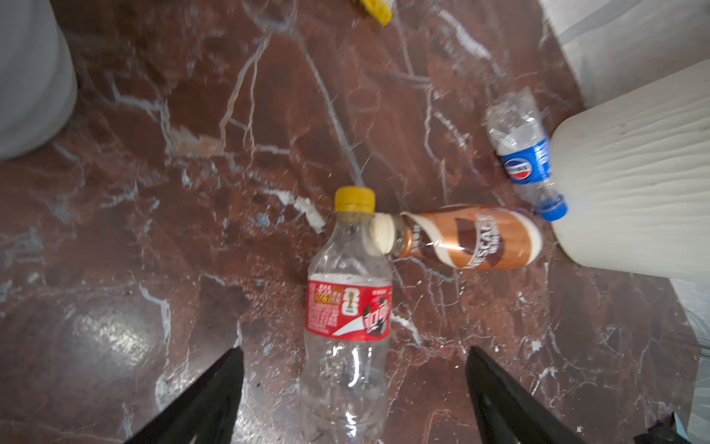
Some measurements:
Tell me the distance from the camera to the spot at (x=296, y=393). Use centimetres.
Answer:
It's about 19.3 centimetres away.
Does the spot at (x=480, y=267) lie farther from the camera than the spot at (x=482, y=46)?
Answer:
No.
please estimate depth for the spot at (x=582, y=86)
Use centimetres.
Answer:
Its depth is about 41.9 centimetres.
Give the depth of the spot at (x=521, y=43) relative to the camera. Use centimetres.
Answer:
I'd say 34.7 centimetres.
